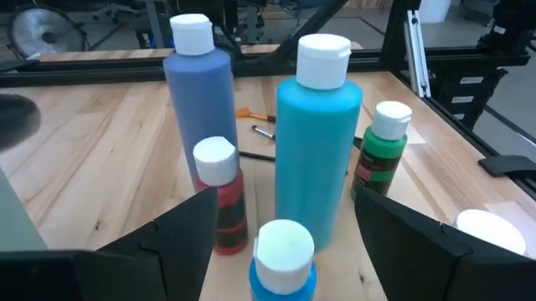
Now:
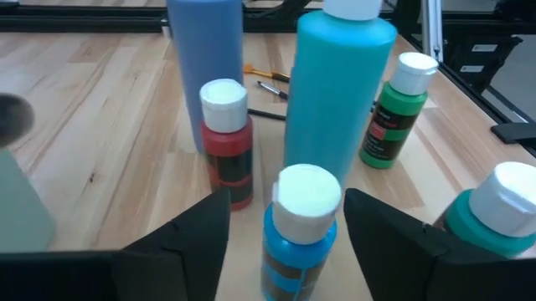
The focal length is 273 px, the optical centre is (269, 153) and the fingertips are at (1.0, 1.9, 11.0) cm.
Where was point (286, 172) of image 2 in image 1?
[265, 227]
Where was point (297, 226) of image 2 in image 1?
[276, 278]
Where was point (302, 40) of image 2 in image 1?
[281, 107]
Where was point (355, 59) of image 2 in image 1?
[326, 122]
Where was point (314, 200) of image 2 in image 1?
[290, 255]
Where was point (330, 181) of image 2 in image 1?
[304, 235]
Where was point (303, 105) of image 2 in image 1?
[285, 160]
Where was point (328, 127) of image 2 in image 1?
[309, 179]
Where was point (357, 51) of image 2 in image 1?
[327, 116]
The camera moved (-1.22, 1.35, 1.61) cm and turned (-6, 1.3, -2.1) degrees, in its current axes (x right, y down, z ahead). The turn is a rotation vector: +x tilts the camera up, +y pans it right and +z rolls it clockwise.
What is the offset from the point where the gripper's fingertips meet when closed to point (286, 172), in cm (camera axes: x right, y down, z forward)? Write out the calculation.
Match in image 1: (265, 227)
Lens distortion: small
Without the rotation = (265, 227) rotated by (6, -1.3, 2.1) degrees = (257, 197)
Disparity in x = 257 - 286 = -29 px
Pixels from centre = 257 - 269 = -12 px
Depth = (focal length * move right - pixels from centre * move ahead) / disparity = (273 * (-1.22) - (-12) * 1.61) / (-29) = (-333.06 - (-19.32)) / (-29) = -313.74 / (-29) = 10.8 cm
Right of the camera = (x - centre x) * depth / focal length = (286 - 269) * 10.8 / 273 = 0.7 cm
Down from the camera = (y - centre y) * depth / focal length = (172 - 153) * 10.8 / 273 = 0.8 cm
Offset = (right, down, depth) - fingertips = (0.7, 0.8, 10.8) - (1.0, 1.9, 11.0) = (-0.3, -1.1, -0.2) cm
Between the fingers? maybe
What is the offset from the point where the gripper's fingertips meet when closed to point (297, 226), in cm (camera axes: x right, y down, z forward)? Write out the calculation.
Match in image 1: (276, 278)
Lens distortion: small
Without the rotation = (276, 278) rotated by (6, -1.3, 2.1) degrees = (266, 245)
Disparity in x = 266 - 297 = -31 px
Pixels from centre = 266 - 269 = -3 px
Depth = (focal length * move right - pixels from centre * move ahead) / disparity = (273 * (-1.22) - (-3) * 1.61) / (-31) = (-333.06 - (-4.83)) / (-31) = -328.23 / (-31) = 10.6 cm
Right of the camera = (x - centre x) * depth / focal length = (297 - 269) * 10.6 / 273 = 1.1 cm
Down from the camera = (y - centre y) * depth / focal length = (226 - 153) * 10.6 / 273 = 2.8 cm
Offset = (right, down, depth) - fingertips = (1.1, 2.8, 10.6) - (1.0, 1.9, 11.0) = (0.1, 0.9, -0.4) cm
Between the fingers? yes
